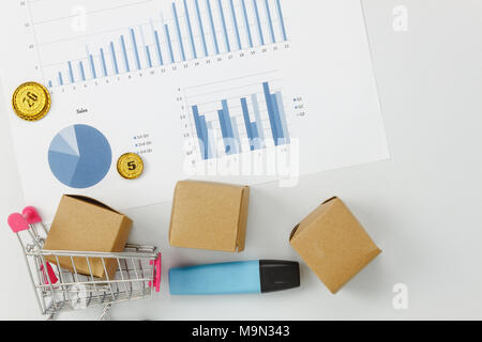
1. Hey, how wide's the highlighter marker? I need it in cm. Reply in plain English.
The highlighter marker: about 2.4 centimeters.
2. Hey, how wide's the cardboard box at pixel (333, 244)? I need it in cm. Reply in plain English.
The cardboard box at pixel (333, 244): about 5.6 centimeters.
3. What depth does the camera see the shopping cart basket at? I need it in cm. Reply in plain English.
The depth is 53.3 centimeters.
